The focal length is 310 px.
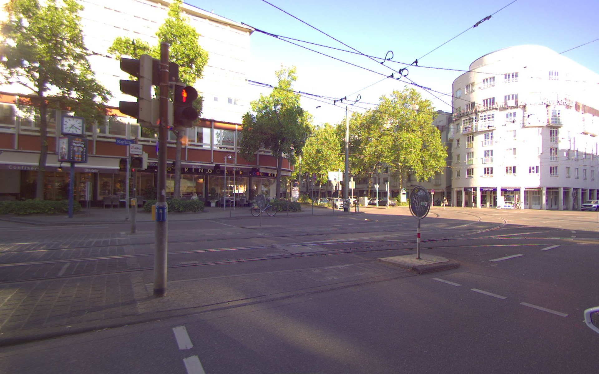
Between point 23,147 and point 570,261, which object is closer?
point 570,261

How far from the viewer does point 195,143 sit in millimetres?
27737

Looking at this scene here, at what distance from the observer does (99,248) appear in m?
7.54

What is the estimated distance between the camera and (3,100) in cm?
2113

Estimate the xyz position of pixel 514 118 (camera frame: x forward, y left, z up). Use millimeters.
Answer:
(48448, -33583, 10661)

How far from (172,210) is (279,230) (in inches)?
481

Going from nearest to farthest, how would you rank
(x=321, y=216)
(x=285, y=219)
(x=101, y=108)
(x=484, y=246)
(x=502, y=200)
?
1. (x=484, y=246)
2. (x=285, y=219)
3. (x=321, y=216)
4. (x=101, y=108)
5. (x=502, y=200)

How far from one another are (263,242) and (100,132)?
27.7 meters

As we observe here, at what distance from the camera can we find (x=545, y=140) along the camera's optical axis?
4776cm

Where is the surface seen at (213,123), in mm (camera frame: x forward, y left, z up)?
(28397, 8169, 5882)

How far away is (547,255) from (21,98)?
30292mm

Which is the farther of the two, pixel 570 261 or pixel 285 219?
pixel 285 219

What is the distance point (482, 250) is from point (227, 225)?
10528mm

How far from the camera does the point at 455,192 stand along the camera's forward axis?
2481 inches

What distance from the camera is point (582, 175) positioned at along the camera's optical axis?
5253 centimetres

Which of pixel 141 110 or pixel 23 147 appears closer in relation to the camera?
pixel 141 110

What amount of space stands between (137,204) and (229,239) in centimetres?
2147

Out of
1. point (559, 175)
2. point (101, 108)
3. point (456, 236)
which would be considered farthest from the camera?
point (559, 175)

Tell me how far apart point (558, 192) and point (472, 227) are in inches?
1865

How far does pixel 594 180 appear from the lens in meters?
55.2

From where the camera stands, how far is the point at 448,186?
216ft

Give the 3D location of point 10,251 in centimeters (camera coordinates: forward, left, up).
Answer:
(706, 669, -138)

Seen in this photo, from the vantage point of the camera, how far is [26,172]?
2364 centimetres
